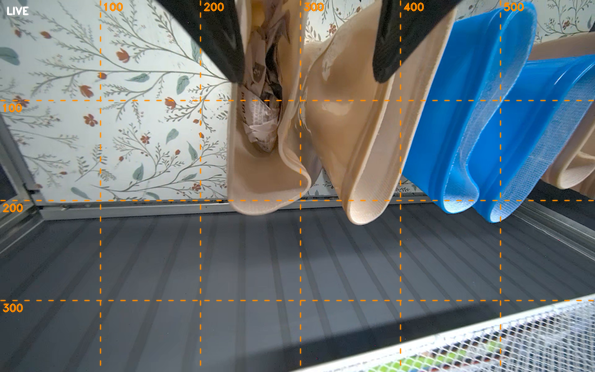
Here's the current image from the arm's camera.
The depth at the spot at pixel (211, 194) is 42.9 cm.
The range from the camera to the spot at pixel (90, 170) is 35.5 cm.
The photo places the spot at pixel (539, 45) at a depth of 26.1 cm.
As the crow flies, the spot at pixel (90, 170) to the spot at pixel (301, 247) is 38.7 cm.
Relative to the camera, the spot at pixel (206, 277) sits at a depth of 32.9 cm.
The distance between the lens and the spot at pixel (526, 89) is 21.3 cm.
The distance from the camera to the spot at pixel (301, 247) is 41.3 cm.
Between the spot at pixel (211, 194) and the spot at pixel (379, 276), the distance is 35.9 cm.
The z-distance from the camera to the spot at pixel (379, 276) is 37.6 cm.
